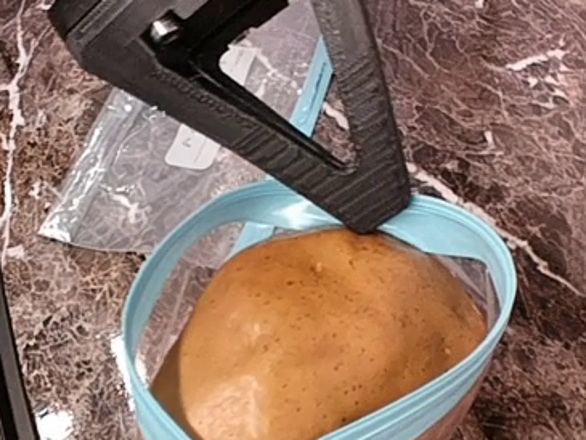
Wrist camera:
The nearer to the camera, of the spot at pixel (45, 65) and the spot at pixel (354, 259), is the spot at pixel (354, 259).
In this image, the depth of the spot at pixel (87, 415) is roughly 223 mm.
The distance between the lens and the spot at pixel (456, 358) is 108 mm.
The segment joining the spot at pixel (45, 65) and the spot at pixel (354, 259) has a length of 337 mm.
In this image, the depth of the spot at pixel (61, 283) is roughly 262 mm.
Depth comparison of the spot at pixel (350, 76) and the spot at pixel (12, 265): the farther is the spot at pixel (12, 265).
